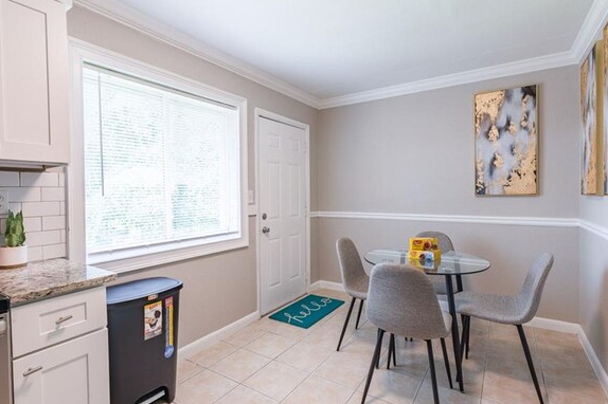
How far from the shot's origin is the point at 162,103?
2375mm

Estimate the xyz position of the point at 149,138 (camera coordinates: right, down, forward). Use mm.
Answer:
(-1135, -475, 2307)

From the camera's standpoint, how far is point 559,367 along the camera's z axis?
221 centimetres

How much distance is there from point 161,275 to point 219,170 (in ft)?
3.36

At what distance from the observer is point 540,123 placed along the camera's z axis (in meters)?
2.80

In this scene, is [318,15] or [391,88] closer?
[318,15]

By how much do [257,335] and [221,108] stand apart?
2080 mm

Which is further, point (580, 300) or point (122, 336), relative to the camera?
point (580, 300)

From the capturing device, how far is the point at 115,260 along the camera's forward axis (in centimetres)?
204

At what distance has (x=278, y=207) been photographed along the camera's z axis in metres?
3.47

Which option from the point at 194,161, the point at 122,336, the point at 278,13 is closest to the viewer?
the point at 122,336

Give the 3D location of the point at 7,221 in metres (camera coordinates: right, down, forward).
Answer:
(-1.48, 0.10, 1.59)

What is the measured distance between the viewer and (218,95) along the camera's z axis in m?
2.71

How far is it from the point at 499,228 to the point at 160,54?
335 cm

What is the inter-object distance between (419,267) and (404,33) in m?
1.76

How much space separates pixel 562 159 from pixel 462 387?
218 centimetres

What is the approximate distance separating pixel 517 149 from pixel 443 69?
1045mm

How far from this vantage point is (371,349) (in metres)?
2.54

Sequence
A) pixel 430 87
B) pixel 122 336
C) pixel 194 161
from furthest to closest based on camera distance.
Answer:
pixel 430 87, pixel 194 161, pixel 122 336

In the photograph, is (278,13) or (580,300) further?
(580,300)

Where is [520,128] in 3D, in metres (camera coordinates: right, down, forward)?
(2.03, -0.69, 2.86)

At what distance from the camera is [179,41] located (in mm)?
2351

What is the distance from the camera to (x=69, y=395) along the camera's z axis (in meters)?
1.37
